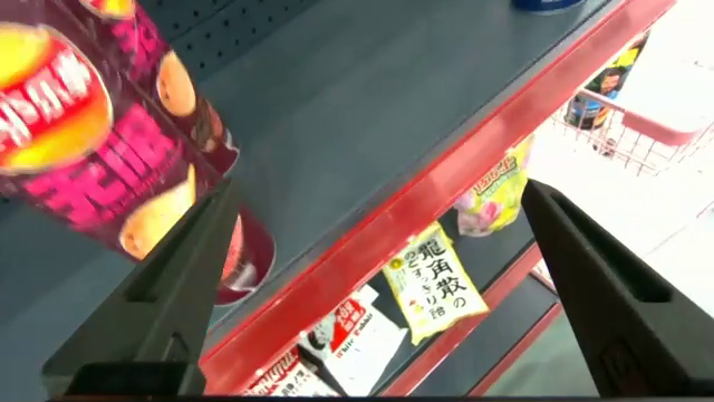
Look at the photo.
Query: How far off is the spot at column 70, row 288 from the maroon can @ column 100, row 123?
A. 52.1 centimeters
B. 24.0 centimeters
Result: B
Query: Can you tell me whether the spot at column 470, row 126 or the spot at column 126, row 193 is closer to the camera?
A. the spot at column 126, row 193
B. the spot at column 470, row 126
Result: A
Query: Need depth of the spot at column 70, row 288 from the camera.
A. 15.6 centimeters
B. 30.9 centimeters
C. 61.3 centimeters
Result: B
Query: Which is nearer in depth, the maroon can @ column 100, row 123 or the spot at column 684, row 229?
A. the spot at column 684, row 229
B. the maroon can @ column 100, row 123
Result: B
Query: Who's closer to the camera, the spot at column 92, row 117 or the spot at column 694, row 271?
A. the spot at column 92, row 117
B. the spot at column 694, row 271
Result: A
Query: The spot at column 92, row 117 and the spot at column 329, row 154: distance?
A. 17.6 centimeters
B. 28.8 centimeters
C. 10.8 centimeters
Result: A
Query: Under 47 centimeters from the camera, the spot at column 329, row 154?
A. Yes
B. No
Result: A
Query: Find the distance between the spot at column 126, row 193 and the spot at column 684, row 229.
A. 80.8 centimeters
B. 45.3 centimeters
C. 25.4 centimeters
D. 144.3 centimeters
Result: D
